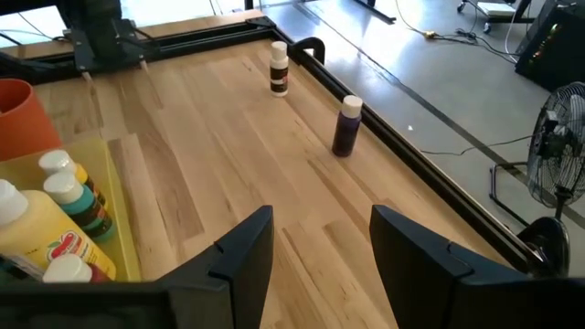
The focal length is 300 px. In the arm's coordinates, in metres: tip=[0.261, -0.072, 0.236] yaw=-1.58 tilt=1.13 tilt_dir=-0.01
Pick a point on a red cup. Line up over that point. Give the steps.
Red cup: at (29, 136)
Where the gripper would land: below the picture
Gap right in the picture ≈ -0.339 m
Gap up in the picture ≈ 0.207 m
Picture right, in the arm's axes = (cos(yaw), sin(yaw)) = (cos(-1.58), sin(-1.58)) = (-0.009, -1.000)
Picture up, in the arm's axes = (-sin(yaw), cos(yaw)) = (1.000, -0.009)
Move = gap right × picture right + gap up × picture up = -0.339 × (-0.009, -1.000) + 0.207 × (1.000, -0.009) = (0.210, 0.337) m
New position = tip + move = (0.261, -0.072) + (0.210, 0.337) = (0.471, 0.265) m
Distance to move = √(0.210² + 0.337²) = 0.397 m
Lined up to begin with (within 0.02 m)? 0.397 ≥ 0.02, so no
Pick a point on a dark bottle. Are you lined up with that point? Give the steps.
Dark bottle: at (350, 114)
Where the gripper would land: below the picture
Gap right in the picture ≈ 0.062 m
Gap up in the picture ≈ 0.280 m
Picture right, in the arm's axes = (cos(yaw), sin(yaw)) = (cos(-1.58), sin(-1.58)) = (-0.009, -1.000)
Picture up, in the arm's axes = (-sin(yaw), cos(yaw)) = (1.000, -0.009)
Move = gap right × picture right + gap up × picture up = 0.062 × (-0.009, -1.000) + 0.280 × (1.000, -0.009) = (0.279, -0.065) m
New position = tip + move = (0.261, -0.072) + (0.279, -0.065) = (0.540, -0.137) m
Distance to move = √(0.279² + (-0.065)²) = 0.286 m
Lined up (within 0.02 m)? 0.286 ≥ 0.02, so no
